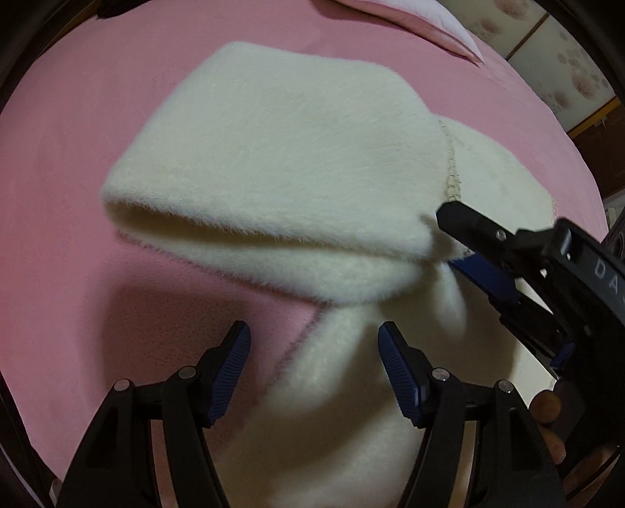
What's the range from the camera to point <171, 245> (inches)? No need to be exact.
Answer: 5 inches
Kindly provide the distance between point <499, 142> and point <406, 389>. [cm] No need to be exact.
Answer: 38 centimetres
